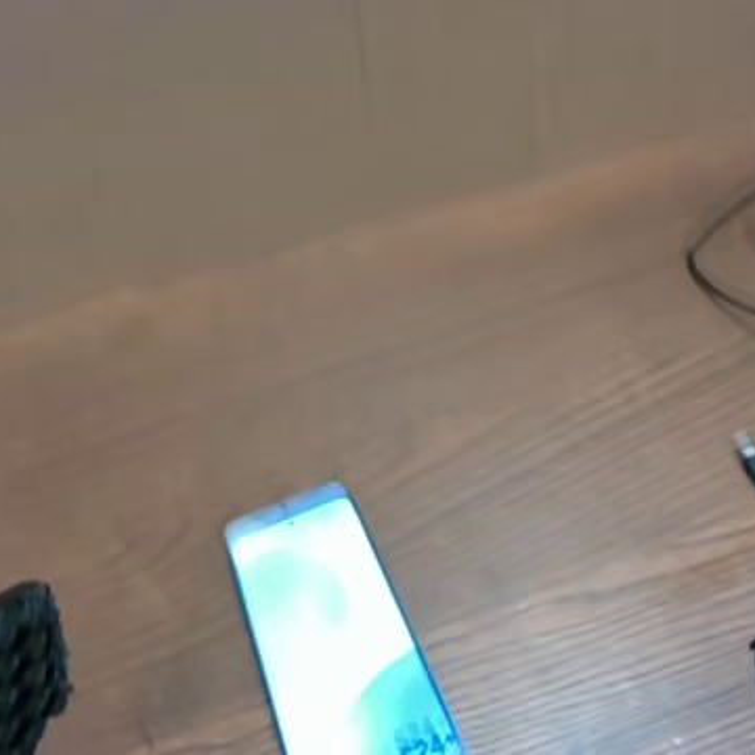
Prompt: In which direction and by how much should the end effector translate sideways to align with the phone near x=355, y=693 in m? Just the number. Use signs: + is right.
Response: -0.019

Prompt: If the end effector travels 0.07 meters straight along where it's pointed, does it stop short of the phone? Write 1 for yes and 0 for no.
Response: 1

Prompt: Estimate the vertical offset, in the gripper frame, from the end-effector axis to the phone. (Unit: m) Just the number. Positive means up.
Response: -0.198

